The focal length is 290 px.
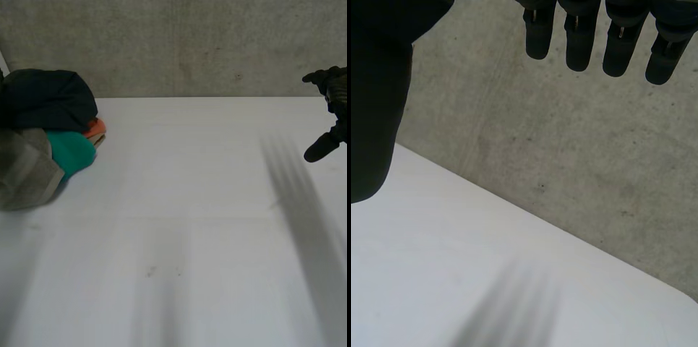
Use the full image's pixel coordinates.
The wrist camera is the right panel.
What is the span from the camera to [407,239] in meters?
0.423

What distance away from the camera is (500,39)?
2.202 feet

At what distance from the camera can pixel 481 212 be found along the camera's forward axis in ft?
1.999

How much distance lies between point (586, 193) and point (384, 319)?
496 mm

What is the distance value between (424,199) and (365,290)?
9.84 inches

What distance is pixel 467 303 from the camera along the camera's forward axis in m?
0.357

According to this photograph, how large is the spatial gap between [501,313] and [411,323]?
11.3 cm

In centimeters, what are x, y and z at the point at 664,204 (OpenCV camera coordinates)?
(31.4, 6.9, 63.6)

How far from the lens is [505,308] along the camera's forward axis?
0.375 metres

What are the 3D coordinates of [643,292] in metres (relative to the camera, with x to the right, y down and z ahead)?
(0.240, 0.241, 0.573)

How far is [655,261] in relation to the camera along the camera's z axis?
2.174 feet

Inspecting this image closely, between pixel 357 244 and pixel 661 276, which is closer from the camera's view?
pixel 357 244

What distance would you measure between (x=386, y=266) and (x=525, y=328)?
192 mm

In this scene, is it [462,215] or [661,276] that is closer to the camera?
[462,215]

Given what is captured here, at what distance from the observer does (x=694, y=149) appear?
0.600 m

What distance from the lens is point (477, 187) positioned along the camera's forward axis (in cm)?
73.7

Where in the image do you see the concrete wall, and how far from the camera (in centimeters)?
[600, 166], 65.9 centimeters
